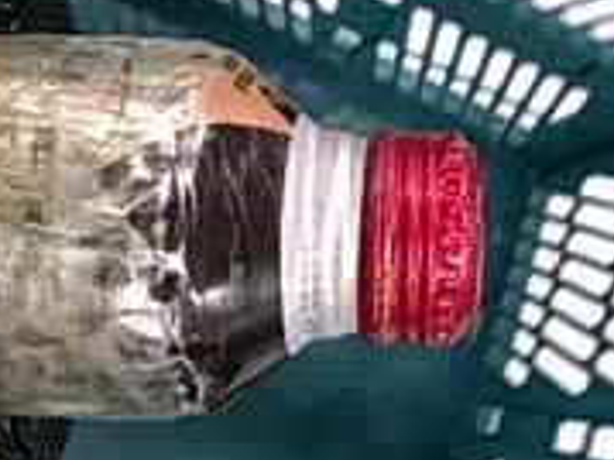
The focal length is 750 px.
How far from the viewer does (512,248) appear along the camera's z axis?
0.383 meters

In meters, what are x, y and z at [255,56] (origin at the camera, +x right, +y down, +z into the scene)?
(-0.025, -0.086, 0.369)

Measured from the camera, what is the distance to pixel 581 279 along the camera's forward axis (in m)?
0.314

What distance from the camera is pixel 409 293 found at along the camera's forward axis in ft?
0.428

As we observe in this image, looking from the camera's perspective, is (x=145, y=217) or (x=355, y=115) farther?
(x=355, y=115)

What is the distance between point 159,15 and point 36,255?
25.8 cm

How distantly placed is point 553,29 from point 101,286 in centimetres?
21.8

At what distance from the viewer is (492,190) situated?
39.2 cm

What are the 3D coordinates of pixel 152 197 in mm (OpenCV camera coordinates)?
(-26, -5, 126)

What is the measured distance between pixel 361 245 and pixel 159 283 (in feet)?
0.115

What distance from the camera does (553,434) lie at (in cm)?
29.2

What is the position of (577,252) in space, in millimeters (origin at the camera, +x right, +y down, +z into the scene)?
(121, 10, 325)

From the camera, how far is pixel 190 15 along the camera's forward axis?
361 mm

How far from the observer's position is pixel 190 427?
0.343 metres

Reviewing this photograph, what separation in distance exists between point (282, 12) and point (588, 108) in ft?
0.473

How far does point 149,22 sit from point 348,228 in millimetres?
264

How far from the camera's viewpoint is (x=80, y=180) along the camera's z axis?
0.129 m

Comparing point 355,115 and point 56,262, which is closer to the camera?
point 56,262

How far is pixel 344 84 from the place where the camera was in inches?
14.68

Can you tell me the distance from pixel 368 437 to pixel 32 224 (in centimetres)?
26.6
